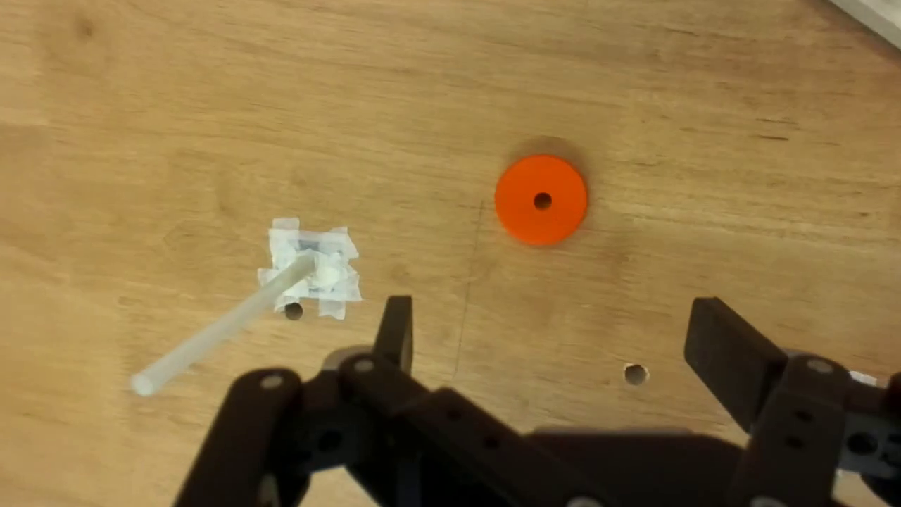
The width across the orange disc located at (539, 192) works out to 0.037 meters.
